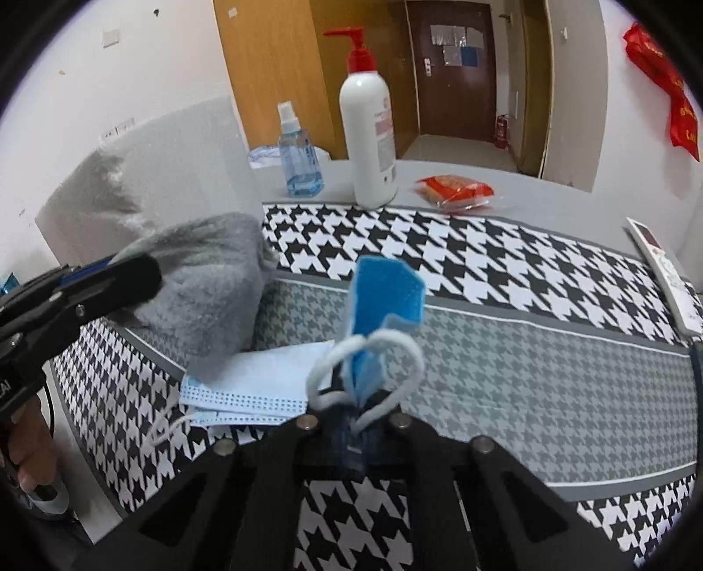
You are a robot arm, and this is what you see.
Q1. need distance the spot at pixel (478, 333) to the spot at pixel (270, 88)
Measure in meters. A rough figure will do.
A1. ~1.53m.

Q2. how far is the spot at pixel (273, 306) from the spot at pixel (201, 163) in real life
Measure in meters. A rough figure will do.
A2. ~0.13m.

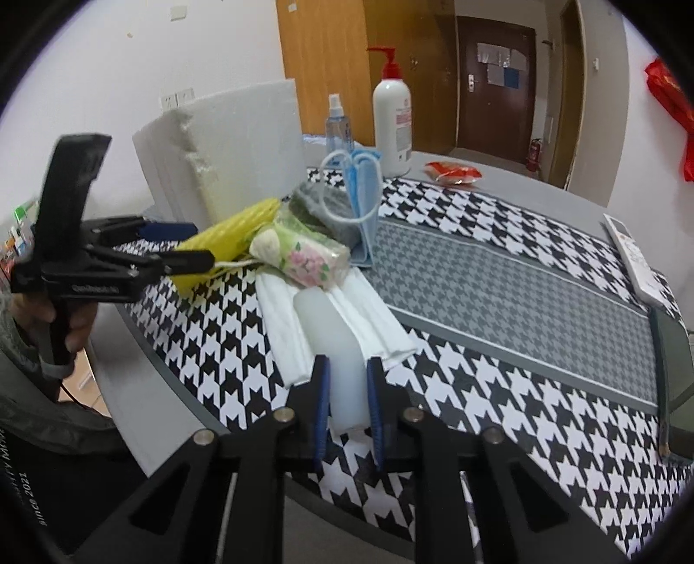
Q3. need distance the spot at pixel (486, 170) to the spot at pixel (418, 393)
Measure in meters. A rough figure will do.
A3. ~0.41m.

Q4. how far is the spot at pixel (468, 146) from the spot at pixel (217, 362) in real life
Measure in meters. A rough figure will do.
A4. ~3.96m.

